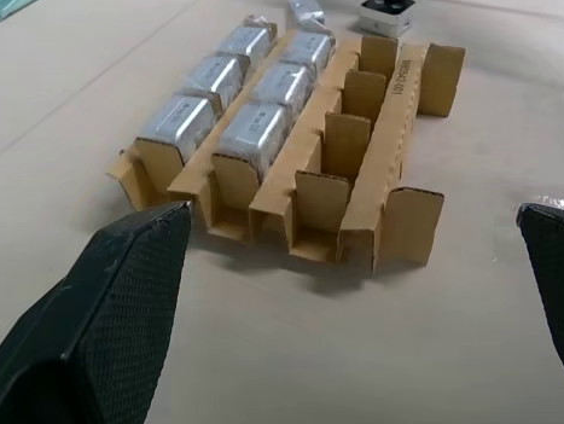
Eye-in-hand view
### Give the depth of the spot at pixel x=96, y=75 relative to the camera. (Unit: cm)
about 38.5 cm

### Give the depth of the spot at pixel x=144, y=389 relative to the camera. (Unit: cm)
about 7.8 cm

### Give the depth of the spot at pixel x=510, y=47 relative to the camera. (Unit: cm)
about 38.1 cm

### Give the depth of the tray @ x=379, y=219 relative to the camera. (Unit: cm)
about 21.5 cm

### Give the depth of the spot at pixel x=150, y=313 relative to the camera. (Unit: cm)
about 8.0 cm

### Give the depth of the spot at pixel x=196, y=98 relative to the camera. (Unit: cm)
about 26.9 cm

